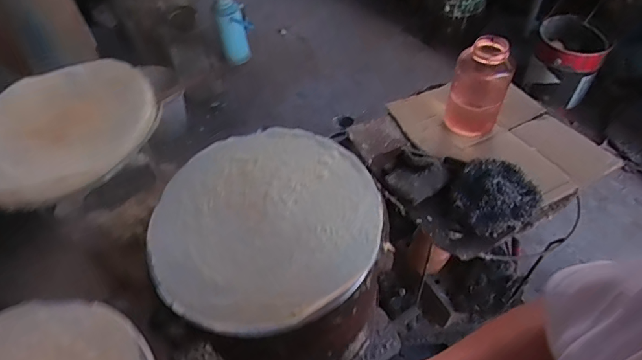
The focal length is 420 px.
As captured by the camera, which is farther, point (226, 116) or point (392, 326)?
point (226, 116)

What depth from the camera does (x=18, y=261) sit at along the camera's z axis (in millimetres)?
1849

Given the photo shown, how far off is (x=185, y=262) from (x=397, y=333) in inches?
25.57

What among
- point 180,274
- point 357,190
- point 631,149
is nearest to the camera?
point 180,274

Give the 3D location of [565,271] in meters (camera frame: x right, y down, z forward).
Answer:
(0.200, 0.075, 0.347)

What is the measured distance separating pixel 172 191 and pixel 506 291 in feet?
2.654

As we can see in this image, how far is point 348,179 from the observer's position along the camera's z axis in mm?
728

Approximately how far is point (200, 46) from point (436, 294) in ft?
5.551

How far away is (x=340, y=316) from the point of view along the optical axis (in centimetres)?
61.4

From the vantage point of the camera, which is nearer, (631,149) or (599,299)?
(599,299)

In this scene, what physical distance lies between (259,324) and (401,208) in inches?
13.86

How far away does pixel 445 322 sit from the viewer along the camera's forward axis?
1118 mm

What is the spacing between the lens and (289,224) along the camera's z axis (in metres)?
0.676

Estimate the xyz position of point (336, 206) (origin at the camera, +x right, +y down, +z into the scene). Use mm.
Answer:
(26, 44, 694)

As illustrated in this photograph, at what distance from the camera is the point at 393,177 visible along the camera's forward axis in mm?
833

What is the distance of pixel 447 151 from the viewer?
0.904 m

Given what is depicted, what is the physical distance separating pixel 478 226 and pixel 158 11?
1911 millimetres

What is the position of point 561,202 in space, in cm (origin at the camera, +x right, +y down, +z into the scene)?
(43.7, 4.1, 77.1)

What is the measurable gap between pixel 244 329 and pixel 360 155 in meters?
0.462

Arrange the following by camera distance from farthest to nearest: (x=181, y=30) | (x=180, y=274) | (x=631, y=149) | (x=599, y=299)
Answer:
(x=181, y=30) > (x=631, y=149) > (x=180, y=274) > (x=599, y=299)

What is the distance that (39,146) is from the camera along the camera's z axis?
796 mm

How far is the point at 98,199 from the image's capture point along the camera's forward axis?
1010 mm
